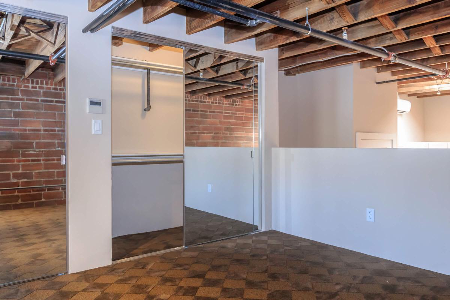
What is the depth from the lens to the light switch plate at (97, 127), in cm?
313.3
